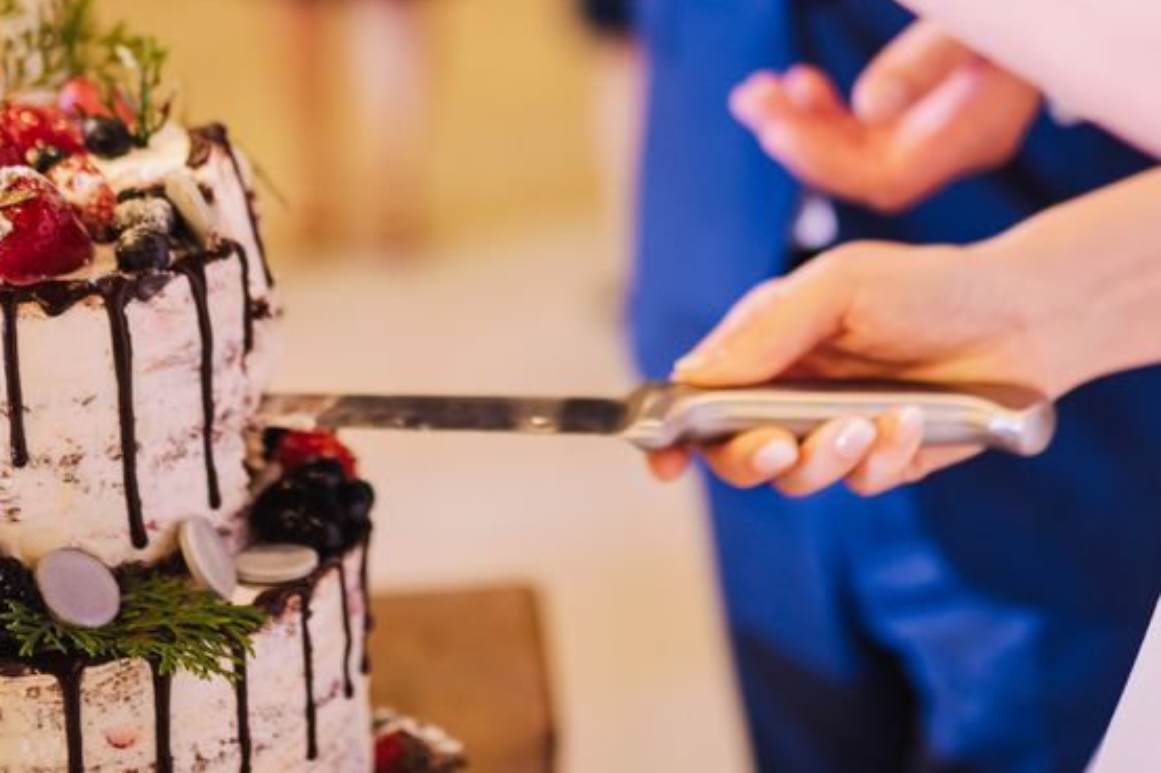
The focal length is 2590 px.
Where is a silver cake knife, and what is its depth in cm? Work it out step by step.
Location: (692, 413)
Opposite edges: (263, 409), (1050, 413)
Size in the image = sqrt((1050 - 263)^2 + (413 - 409)^2) = 787 px
Physical size: about 23.7 cm
Depth = focal length * physical size / size in the image = 2590 * 23.7 / 787 = 78.0 cm
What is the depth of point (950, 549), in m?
0.938
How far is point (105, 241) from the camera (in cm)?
74.6
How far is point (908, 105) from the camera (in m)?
0.930
